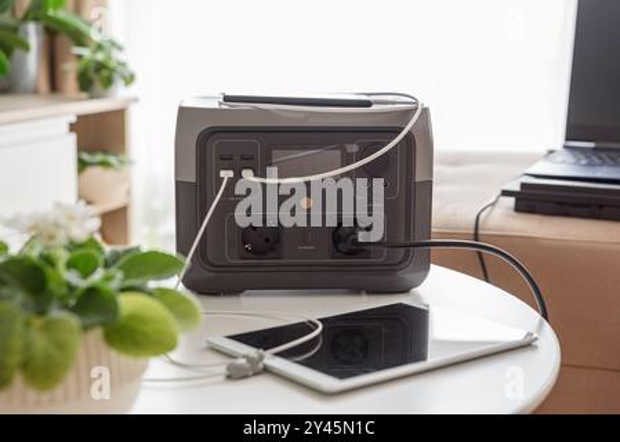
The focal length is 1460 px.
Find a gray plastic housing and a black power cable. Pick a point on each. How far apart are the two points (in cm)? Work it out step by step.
Gray plastic housing: pixel (322, 264), depth ≈ 143.3 cm
Black power cable: pixel (470, 247), depth ≈ 142.6 cm
Offset across the image ≈ 14.5 cm
Depth offset = 143.3 − 142.6 = 0.7 cm
Straight-line distance = √(offset across the image² + depth offset²) = √(14.5² + 0.7²) = 14.5 cm
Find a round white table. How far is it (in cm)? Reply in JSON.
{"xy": [394, 395], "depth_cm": 117.3}
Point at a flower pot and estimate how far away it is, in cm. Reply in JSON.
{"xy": [28, 61], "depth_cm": 275.7}
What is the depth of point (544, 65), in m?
2.758
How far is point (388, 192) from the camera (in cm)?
142.4
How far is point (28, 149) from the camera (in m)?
2.449
